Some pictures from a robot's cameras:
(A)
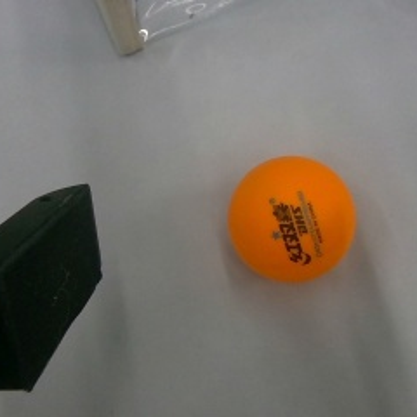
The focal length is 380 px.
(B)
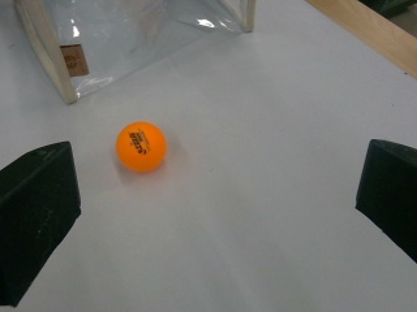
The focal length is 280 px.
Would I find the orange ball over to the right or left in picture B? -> left
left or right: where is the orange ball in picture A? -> right
